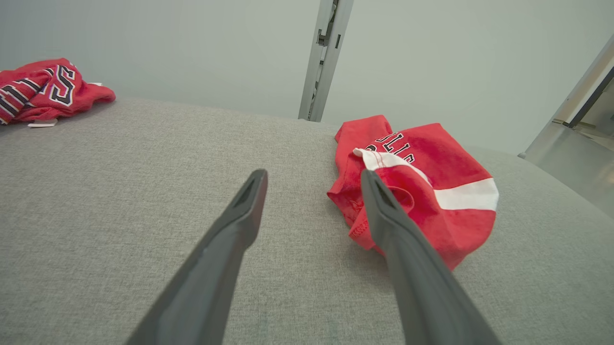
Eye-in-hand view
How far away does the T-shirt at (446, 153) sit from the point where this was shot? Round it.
That's 0.23 meters.

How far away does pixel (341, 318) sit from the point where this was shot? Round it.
That's 0.17 meters.

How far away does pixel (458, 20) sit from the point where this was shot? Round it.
That's 0.65 meters.

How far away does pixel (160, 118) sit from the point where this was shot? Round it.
That's 0.34 meters.

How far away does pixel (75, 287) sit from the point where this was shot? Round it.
That's 0.15 meters.

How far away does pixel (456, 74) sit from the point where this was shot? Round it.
That's 0.74 meters.

